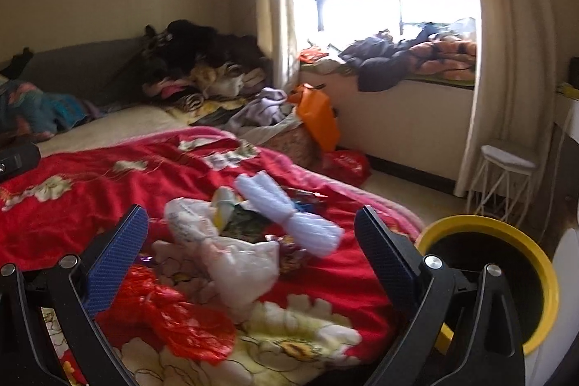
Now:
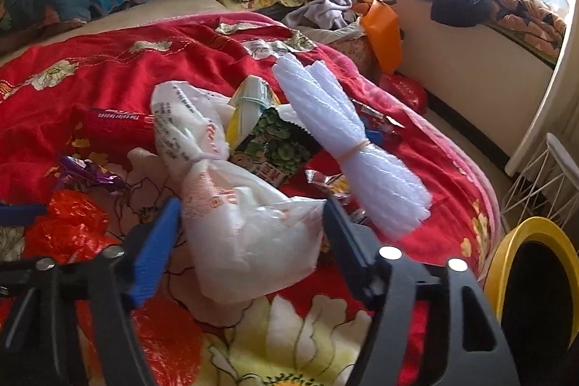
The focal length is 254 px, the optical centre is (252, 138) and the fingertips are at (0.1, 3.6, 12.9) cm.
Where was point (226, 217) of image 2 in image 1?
[227, 259]
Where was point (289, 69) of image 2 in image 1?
[242, 182]
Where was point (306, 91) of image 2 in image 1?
[255, 193]
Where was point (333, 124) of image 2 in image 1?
[273, 207]
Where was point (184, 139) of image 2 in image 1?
[192, 230]
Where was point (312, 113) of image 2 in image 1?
[261, 204]
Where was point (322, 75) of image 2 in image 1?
[263, 180]
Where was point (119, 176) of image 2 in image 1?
[153, 257]
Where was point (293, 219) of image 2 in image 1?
[260, 253]
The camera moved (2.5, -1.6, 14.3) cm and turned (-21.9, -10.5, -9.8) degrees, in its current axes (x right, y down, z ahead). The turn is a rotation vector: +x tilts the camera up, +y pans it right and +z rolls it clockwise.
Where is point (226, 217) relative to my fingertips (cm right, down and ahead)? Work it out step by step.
In image 1: (227, 259)
Lens distortion: too large to triangulate
Estimated depth ~ 11.1 cm
Right of the camera ~ -1.1 cm
Down from the camera ~ 3.6 cm
Offset = (right, down, depth) - fingertips = (-1.1, 3.6, 11.1) - (0.1, 3.6, 12.9) = (-1.2, 0.0, -1.8) cm
Would closing now pinch that exact spot? yes
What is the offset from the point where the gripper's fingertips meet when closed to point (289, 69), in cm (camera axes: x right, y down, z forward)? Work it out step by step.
In image 1: (242, 182)
Lens distortion: too large to triangulate
Estimated depth ~ 17.0 cm
Right of the camera = (x - centre x) * depth / focal length = (289 - 252) * 17.0 / 254 = 2.5 cm
Down from the camera = (y - centre y) * depth / focal length = (69 - 138) * 17.0 / 254 = -4.6 cm
Offset = (right, down, depth) - fingertips = (2.5, -4.6, 17.0) - (0.1, 3.6, 12.9) = (2.4, -8.2, 4.1) cm
Would closing now pinch that exact spot? no
